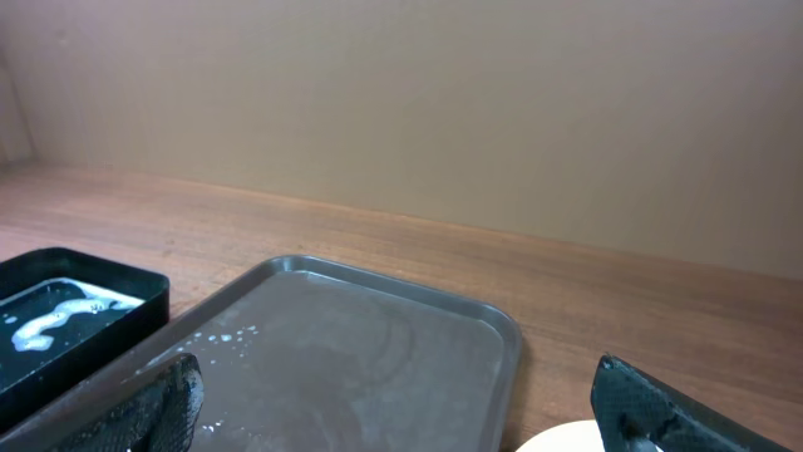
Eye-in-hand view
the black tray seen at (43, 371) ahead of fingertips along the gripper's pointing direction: 14.2 centimetres
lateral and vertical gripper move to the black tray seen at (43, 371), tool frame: left by 25.0 centimetres, down by 14.0 centimetres
